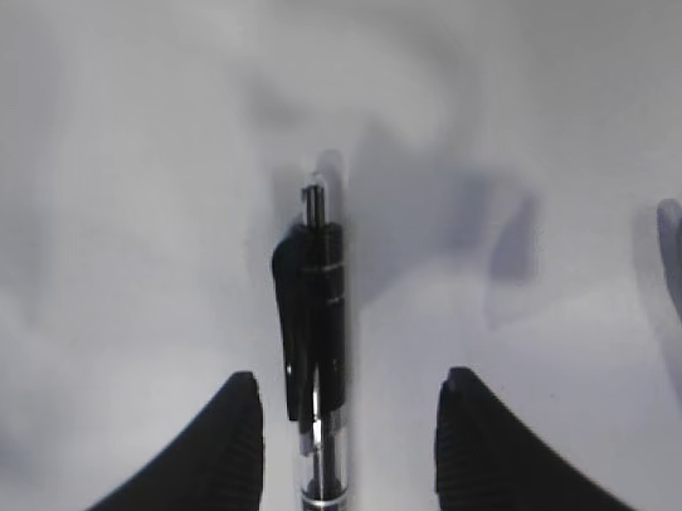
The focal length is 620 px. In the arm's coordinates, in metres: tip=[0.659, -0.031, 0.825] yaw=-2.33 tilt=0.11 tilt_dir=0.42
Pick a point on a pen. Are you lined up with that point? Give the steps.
Pen: pixel (320, 359)
Where the gripper would land: (352, 331)
Offset right in the picture ≈ -0.006 m
Offset up in the picture ≈ -0.005 m
Picture right, in the arm's axes = (cos(yaw), sin(yaw)) = (cos(-2.33), sin(-2.33)) = (-0.688, -0.725)
Picture up, in the arm's axes = (-sin(yaw), cos(yaw)) = (0.725, -0.688)
Move = offset right × picture right + offset up × picture up = -0.006 × (-0.688, -0.725) + (-0.005) × (0.725, -0.688) = (0.001, 0.008) m
Target = tip + move = (0.659, -0.031) + (0.001, 0.008) = (0.660, -0.023) m
Distance to move = √(0.001² + 0.008²) = 0.008 m
Lined up (within 0.02 m)? 0.008 < 0.02, so yes
